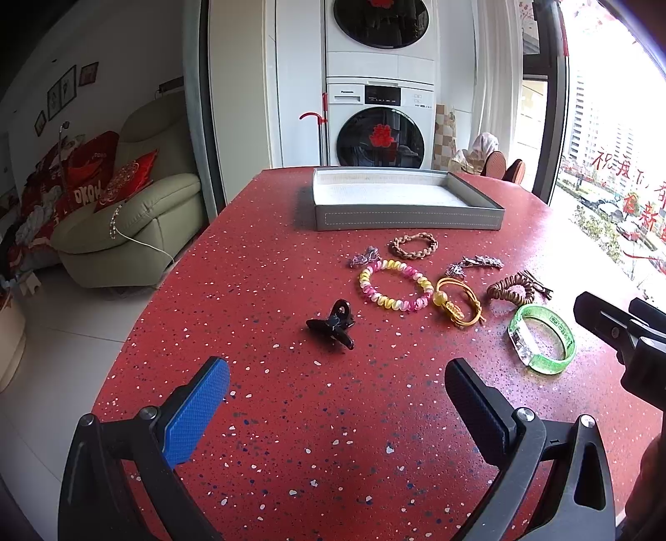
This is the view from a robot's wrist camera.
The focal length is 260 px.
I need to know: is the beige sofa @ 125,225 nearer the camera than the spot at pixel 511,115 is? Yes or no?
yes

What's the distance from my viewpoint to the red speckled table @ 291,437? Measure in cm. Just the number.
13.5

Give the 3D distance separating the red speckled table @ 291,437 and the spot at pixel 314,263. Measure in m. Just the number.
0.183

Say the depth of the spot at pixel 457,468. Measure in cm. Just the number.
11.1

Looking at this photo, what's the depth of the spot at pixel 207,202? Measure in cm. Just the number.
116.8

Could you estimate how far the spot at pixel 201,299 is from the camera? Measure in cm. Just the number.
23.7

